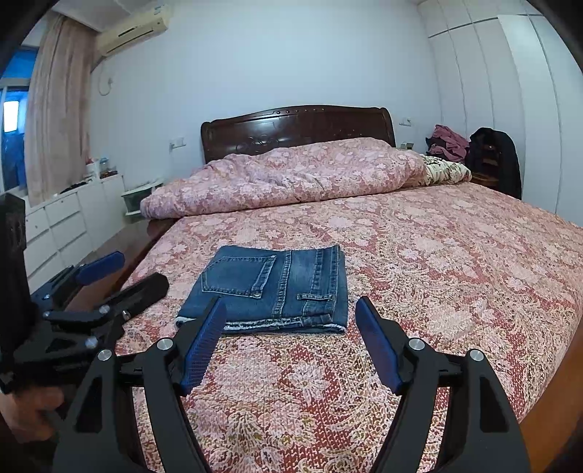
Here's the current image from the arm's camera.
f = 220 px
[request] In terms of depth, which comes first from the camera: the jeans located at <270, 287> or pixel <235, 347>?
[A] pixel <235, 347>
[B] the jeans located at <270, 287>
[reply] [A] pixel <235, 347>
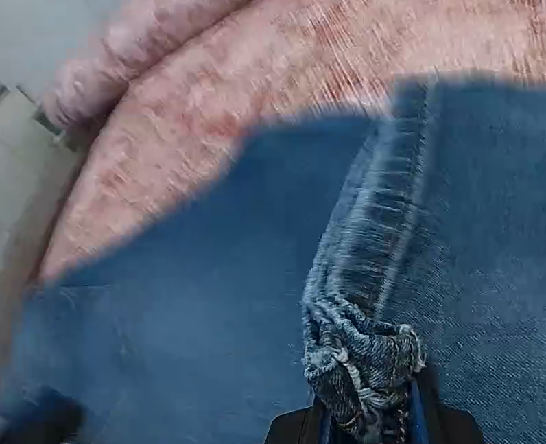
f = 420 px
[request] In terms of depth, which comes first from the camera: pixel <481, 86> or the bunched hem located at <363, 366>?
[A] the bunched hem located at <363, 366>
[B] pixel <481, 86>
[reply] [A] the bunched hem located at <363, 366>
